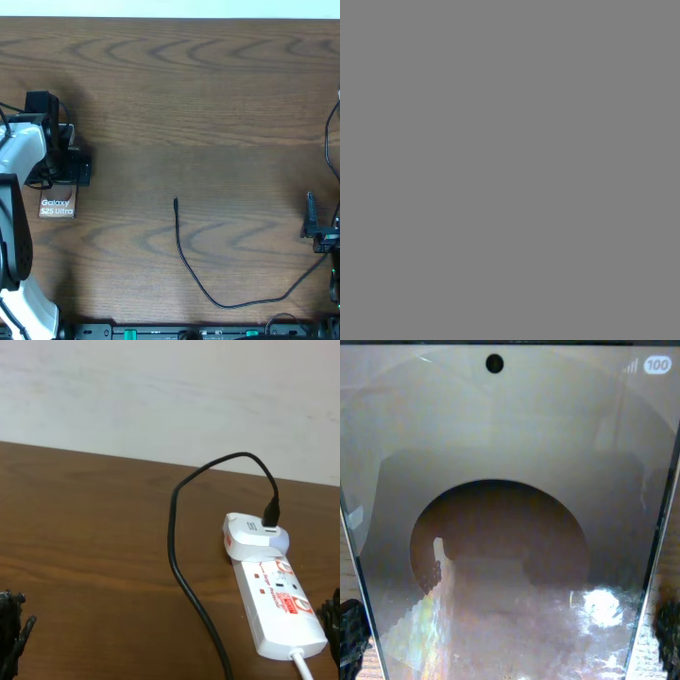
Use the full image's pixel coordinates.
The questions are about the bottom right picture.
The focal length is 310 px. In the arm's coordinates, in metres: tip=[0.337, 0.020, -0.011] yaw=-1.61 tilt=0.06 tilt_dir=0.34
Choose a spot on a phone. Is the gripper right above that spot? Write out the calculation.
Phone: pixel (504, 482)
Spot straight below the gripper: (513, 618)
Error right in the image ≈ -0.002 m
Error up in the image ≈ 0.046 m
Image right, in the arm's axes = (cos(yaw), sin(yaw)) = (cos(-1.61), sin(-1.61)) = (-0.039, -0.999)
Image up, in the arm's axes = (-sin(yaw), cos(yaw)) = (0.999, -0.039)
Move = error right × image right + error up × image up = -0.002 × (-0.039, -0.999) + 0.046 × (0.999, -0.039) = (0.046, 0.000) m
New position = tip + move = (0.337, 0.020) + (0.046, 0.000) = (0.383, 0.020) m
Distance to move = √(0.046² + 0.000²) = 0.046 m
Lined up (within 0.02 m)? 0.046 ≥ 0.02, so no
